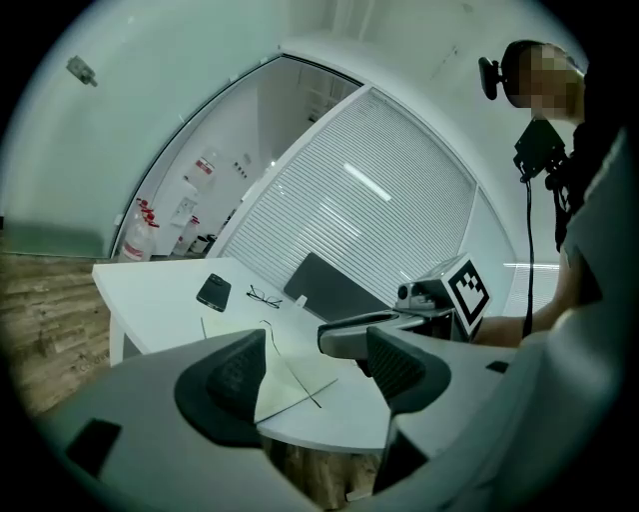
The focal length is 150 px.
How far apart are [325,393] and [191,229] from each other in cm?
219.8

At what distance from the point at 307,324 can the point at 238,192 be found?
2589 millimetres

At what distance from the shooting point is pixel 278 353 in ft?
0.966

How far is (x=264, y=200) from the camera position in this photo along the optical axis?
733mm

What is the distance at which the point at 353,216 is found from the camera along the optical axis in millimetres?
779

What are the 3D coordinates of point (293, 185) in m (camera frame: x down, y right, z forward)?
(-0.360, -0.127, 0.749)

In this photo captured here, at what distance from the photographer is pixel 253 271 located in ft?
2.342

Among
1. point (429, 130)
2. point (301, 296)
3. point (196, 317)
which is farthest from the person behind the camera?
point (429, 130)

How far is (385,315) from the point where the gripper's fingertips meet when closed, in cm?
9.3

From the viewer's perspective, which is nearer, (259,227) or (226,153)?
(259,227)

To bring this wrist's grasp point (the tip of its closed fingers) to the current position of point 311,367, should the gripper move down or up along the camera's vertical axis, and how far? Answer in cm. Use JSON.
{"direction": "down", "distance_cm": 22.3}

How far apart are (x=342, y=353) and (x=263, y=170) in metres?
3.192

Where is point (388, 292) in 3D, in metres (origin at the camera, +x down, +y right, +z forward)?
(0.221, 0.407, 0.794)

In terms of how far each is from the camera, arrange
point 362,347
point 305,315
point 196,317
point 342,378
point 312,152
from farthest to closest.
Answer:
point 312,152 > point 305,315 > point 342,378 > point 196,317 > point 362,347

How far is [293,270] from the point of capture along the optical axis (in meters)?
0.741

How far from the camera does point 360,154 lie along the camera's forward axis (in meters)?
0.791

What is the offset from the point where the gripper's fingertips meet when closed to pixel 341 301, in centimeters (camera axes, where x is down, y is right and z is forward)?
(18.1, 11.4, 60.3)

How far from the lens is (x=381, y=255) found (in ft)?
2.599

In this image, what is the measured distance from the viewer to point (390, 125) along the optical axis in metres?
0.823

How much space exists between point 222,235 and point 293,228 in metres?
0.361

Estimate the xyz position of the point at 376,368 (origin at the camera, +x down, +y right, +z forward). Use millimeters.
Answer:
(68, 35, 73)

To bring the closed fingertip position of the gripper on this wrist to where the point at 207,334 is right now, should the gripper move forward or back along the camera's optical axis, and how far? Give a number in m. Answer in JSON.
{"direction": "forward", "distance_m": 0.103}

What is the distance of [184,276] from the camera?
29.6 centimetres

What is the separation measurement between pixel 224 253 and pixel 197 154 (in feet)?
4.393

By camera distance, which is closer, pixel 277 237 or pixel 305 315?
pixel 305 315

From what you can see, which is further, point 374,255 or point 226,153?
point 226,153

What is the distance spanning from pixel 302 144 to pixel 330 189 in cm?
30.7
